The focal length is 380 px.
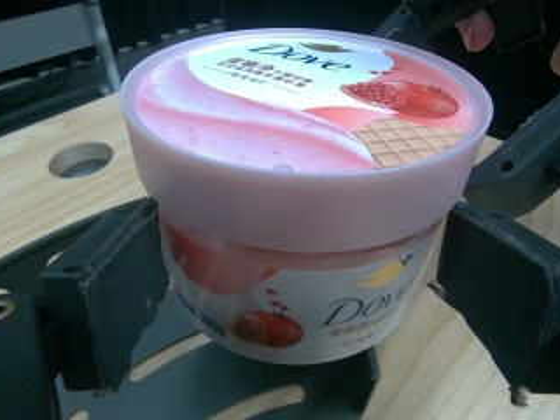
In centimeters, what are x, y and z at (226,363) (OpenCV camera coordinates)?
(-2.5, 7.2, 17.8)

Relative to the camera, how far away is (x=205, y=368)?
0.577ft

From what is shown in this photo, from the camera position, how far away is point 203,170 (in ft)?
0.221

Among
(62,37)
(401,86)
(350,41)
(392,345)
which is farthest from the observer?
(62,37)

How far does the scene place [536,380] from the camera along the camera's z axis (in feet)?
0.217

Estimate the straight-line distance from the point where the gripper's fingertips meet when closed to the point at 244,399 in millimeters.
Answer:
94

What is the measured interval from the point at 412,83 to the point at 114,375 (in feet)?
0.296

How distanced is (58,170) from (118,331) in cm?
27.9

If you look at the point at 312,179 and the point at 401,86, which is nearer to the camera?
the point at 312,179

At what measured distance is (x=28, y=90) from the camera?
1711 millimetres

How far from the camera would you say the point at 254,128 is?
0.075 metres

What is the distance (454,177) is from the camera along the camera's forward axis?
7.4 centimetres

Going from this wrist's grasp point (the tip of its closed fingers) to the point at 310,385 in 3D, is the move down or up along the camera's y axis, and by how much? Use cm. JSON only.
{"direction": "down", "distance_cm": 7.1}

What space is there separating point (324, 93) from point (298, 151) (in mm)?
24

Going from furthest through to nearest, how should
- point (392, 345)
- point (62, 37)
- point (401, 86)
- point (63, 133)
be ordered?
point (62, 37) > point (63, 133) > point (392, 345) > point (401, 86)

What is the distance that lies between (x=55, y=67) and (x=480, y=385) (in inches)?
83.28

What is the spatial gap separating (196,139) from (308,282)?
1.45 inches

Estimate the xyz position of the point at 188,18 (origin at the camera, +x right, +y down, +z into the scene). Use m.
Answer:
(-0.524, -1.092, 2.138)

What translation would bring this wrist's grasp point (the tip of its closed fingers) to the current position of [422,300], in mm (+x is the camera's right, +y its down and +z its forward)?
(71, 41, 92)

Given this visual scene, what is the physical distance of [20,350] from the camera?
0.178ft

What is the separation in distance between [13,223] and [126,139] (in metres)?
0.112

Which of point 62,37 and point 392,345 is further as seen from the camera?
point 62,37

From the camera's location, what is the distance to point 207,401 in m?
0.165

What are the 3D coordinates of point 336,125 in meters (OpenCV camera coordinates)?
(0.011, -0.017, 0.076)

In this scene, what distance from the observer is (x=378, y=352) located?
184 millimetres

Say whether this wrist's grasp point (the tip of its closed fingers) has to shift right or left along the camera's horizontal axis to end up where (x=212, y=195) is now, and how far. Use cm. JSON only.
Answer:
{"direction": "left", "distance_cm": 1.8}

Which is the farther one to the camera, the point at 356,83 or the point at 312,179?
the point at 356,83
